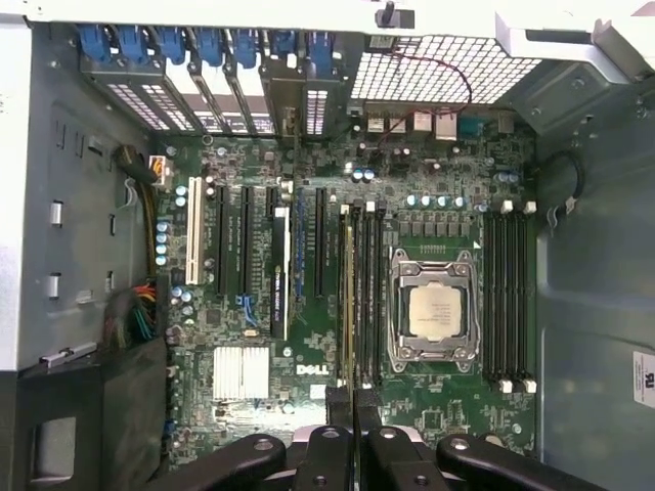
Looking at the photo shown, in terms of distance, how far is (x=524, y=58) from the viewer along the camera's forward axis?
0.218 meters

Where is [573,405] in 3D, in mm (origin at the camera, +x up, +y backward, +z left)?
(-116, -300, -185)

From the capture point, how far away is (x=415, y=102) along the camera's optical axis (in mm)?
312

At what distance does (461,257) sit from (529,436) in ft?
0.538

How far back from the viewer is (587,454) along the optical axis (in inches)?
11.19

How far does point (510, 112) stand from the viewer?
32.3 centimetres

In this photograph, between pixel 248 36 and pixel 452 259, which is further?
pixel 452 259

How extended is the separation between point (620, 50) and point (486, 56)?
66 mm

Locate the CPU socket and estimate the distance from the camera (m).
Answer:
(435,310), 0.336 m

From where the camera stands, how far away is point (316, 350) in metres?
0.337

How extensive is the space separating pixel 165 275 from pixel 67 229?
0.108 metres

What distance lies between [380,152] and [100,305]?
0.240 metres

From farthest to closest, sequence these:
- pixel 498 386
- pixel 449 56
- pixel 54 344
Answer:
pixel 498 386 > pixel 449 56 > pixel 54 344

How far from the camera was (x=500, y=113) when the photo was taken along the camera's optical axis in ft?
1.064

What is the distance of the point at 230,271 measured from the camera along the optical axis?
335 mm

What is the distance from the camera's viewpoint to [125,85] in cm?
24.4

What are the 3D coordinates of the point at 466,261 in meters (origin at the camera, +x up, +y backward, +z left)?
(-0.009, -0.345, -0.118)
